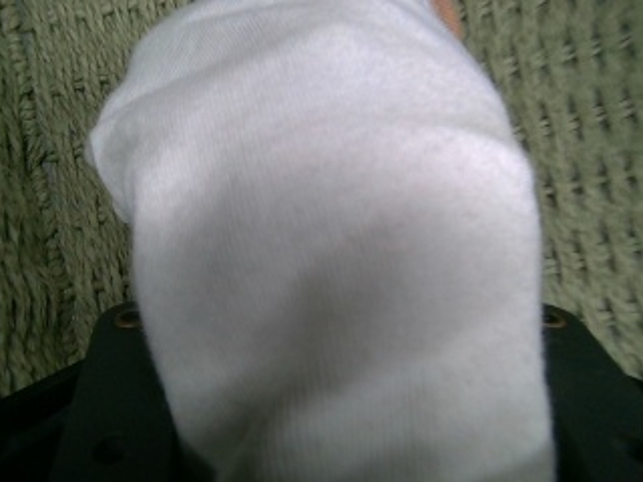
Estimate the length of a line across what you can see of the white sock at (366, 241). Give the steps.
Physical size: about 6.0 cm
Endpoints: (133, 241), (539, 241)
Apparent size = 539 - 133 = 406 px
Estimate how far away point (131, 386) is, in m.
0.070
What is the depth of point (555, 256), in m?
0.157
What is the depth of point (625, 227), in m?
0.159
